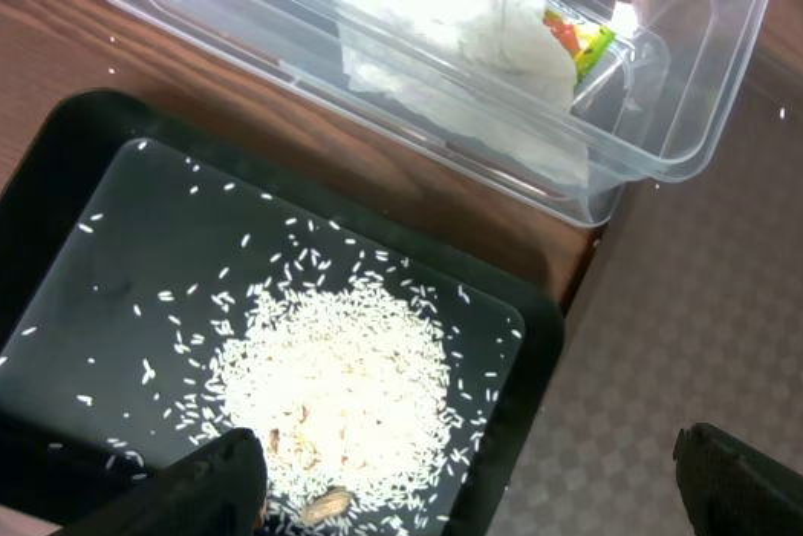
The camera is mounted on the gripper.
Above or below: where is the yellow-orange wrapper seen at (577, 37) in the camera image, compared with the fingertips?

Above

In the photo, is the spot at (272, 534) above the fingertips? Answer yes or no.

No

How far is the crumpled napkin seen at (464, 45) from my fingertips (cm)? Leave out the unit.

23.4

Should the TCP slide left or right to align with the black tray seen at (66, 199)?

left

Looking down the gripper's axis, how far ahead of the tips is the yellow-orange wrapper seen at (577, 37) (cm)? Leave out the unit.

25.9

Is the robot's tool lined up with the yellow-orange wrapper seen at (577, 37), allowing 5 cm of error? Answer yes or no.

No

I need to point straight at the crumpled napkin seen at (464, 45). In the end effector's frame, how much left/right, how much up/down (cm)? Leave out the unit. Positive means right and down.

[-0.1, -6.7]

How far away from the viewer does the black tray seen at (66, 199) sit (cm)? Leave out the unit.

25.3

